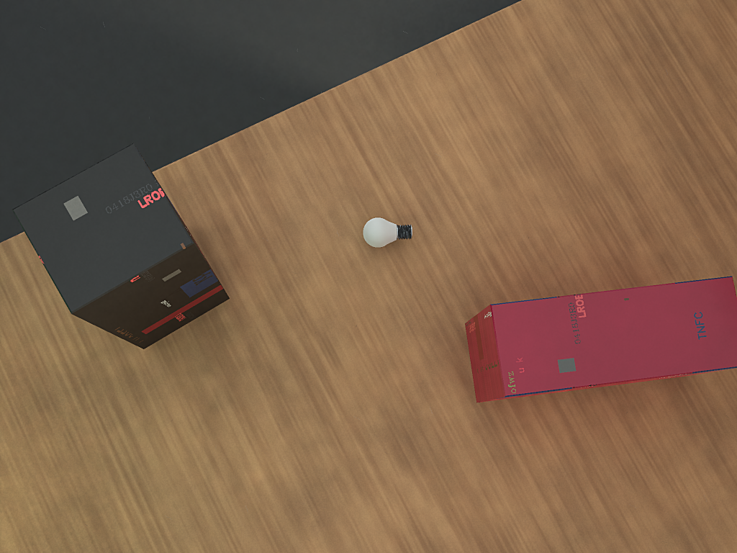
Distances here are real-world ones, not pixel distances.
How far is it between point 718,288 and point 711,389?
0.394ft

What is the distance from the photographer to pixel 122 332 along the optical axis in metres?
0.533

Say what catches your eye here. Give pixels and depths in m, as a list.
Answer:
- box (121,250): 0.442 m

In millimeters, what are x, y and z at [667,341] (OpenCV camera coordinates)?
(196, 43, 543)

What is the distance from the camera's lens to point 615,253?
65.3 cm

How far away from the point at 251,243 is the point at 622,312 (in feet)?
0.909

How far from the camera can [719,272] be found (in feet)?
2.149

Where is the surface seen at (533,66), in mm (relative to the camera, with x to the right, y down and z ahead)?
(135, -172, 678)

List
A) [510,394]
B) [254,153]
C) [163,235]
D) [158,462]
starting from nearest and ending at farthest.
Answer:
[163,235] < [510,394] < [158,462] < [254,153]

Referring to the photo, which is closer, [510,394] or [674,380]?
[510,394]

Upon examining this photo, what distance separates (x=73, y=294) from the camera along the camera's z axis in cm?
43.7

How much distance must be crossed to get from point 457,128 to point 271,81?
887mm

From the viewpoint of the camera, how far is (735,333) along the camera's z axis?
1.793ft

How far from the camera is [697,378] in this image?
0.638 meters

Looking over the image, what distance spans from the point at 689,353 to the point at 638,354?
0.111 feet

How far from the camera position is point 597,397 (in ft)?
2.069

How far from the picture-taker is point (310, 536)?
0.599 meters
